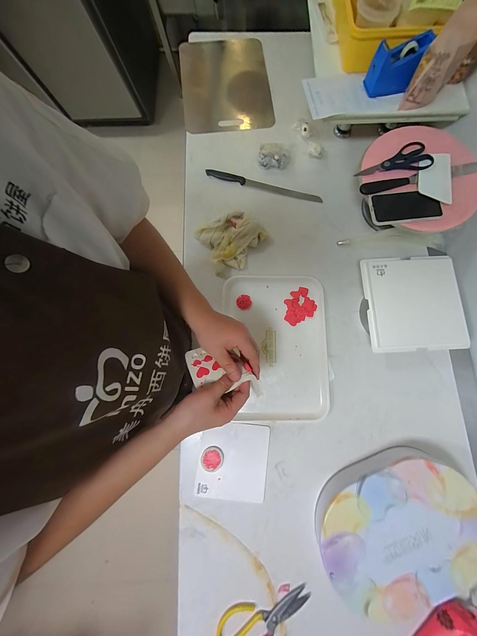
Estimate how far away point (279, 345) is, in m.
0.602
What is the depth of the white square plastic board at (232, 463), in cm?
55.5
